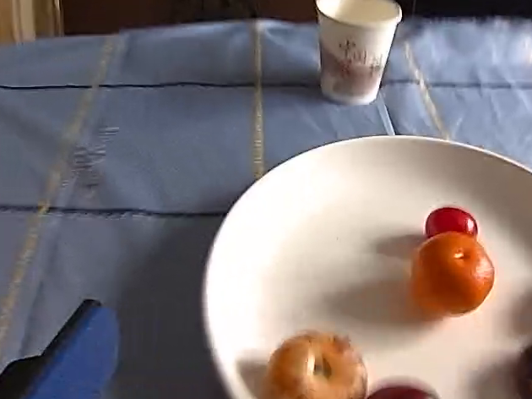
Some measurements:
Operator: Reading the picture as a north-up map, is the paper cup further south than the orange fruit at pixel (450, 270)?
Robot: no
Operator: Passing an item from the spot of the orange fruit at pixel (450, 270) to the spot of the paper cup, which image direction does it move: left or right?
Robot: left
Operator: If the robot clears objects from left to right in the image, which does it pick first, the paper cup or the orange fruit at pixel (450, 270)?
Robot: the paper cup
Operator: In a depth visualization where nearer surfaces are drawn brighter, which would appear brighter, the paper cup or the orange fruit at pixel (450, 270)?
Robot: the orange fruit
